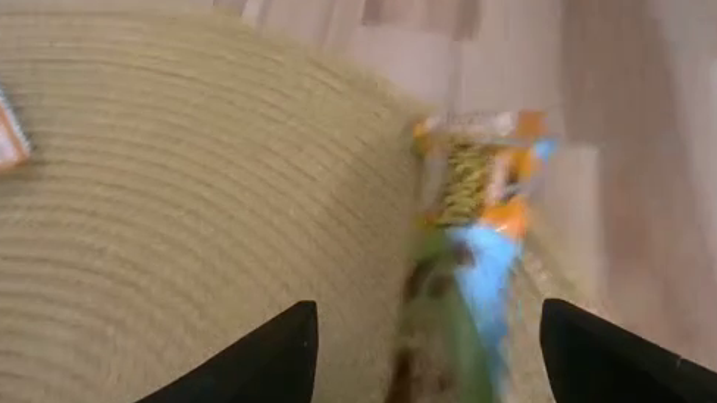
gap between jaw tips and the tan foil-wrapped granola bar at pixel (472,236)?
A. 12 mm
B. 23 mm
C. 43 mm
B. 23 mm

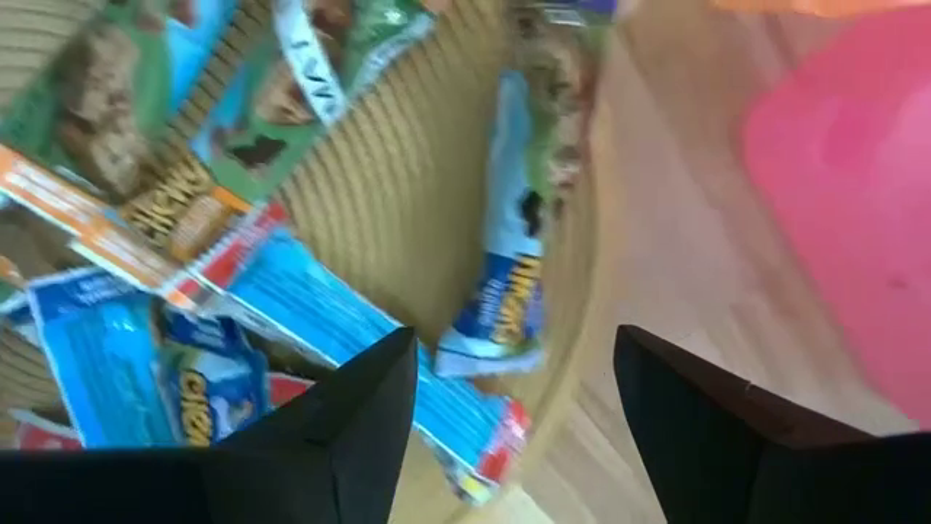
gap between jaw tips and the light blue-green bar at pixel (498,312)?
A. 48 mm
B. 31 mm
A. 48 mm

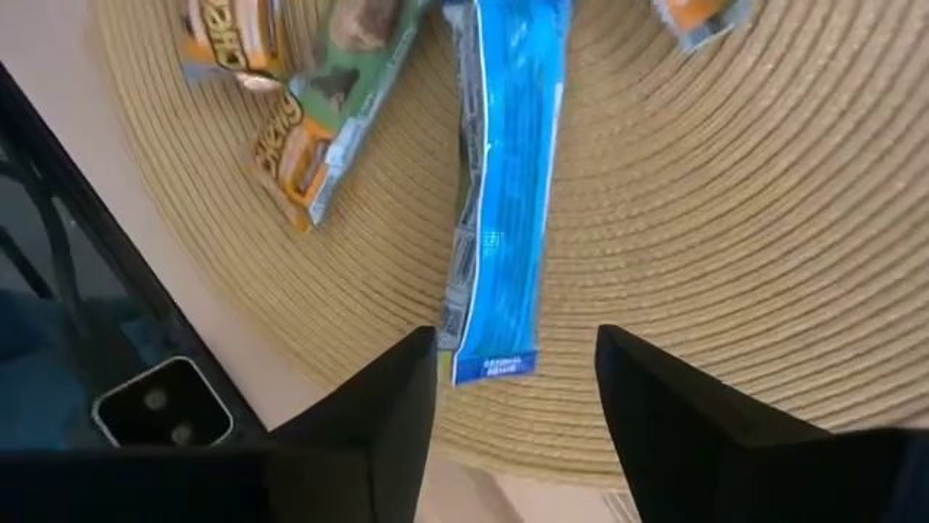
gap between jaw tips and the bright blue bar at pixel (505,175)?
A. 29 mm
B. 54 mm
B. 54 mm

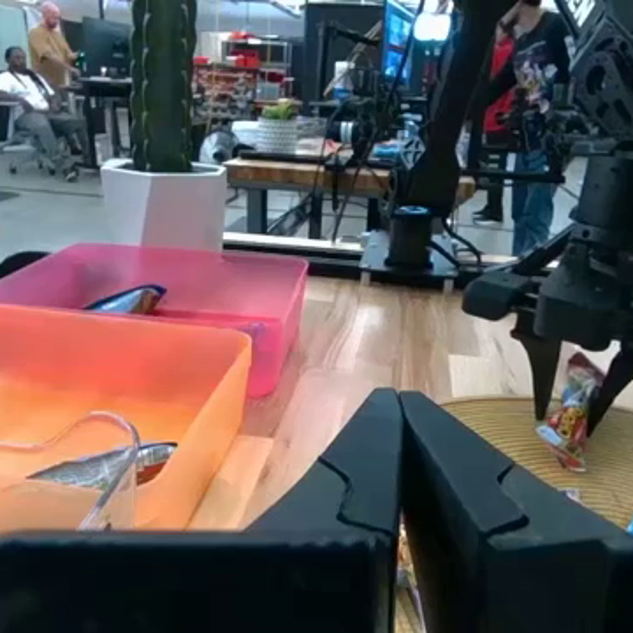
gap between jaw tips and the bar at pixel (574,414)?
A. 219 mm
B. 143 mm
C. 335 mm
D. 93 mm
C. 335 mm

